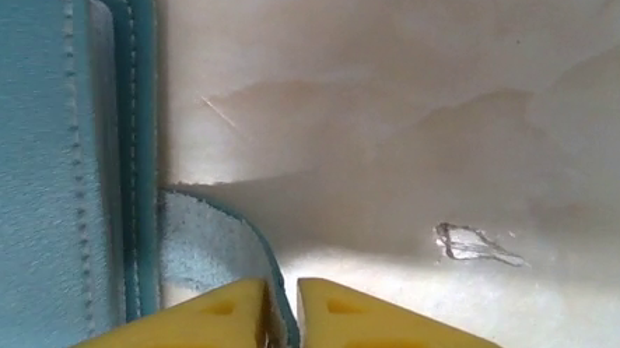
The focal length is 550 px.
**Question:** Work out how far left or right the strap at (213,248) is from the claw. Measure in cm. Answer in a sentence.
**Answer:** The lateral offset of the strap at (213,248) from the gripper fingertips is 1.4 cm left.

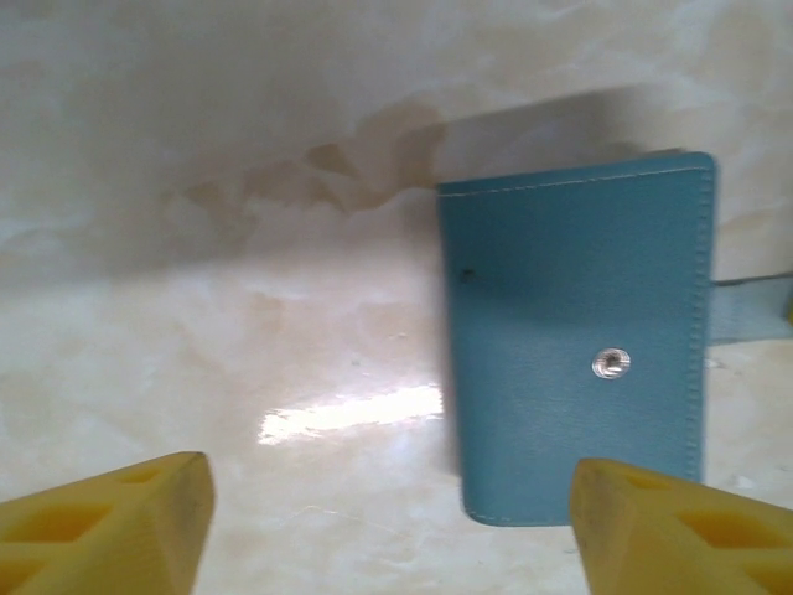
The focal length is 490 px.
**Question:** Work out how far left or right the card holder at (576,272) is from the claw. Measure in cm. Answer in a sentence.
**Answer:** The lateral offset of the card holder at (576,272) from the gripper fingertips is 4.9 cm right.

